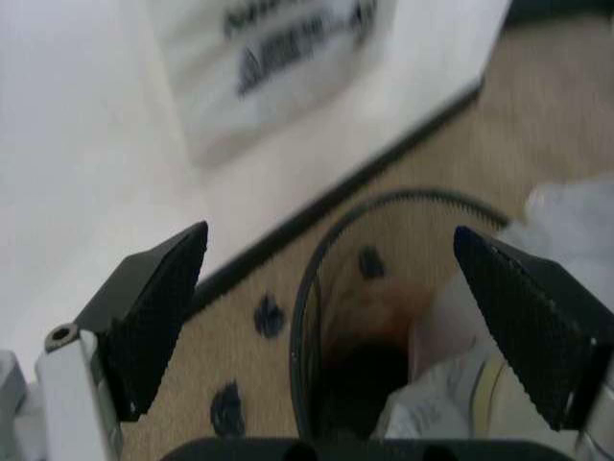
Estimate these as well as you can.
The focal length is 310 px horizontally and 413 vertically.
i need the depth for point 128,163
30.9 cm from the camera.

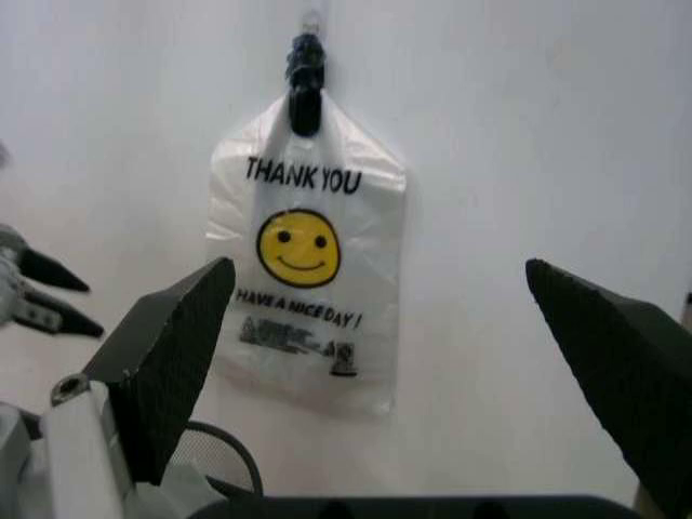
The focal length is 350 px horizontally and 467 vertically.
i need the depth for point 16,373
73.5 cm from the camera.

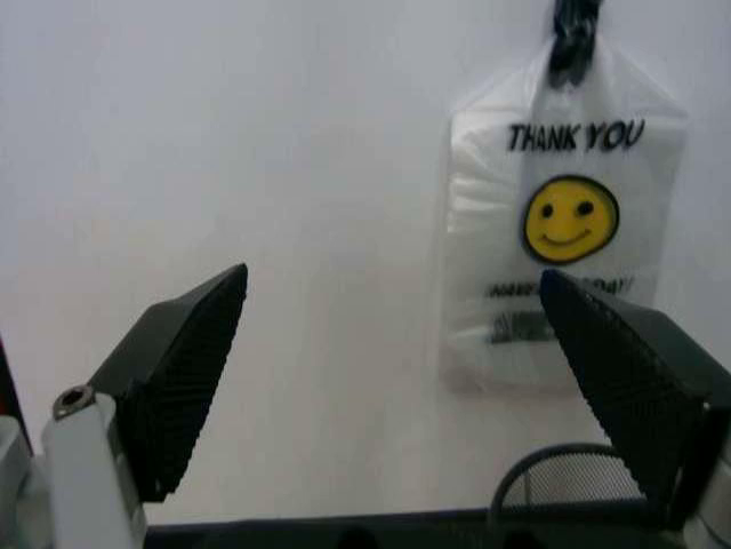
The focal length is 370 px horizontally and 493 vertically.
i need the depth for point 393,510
60.8 cm from the camera.

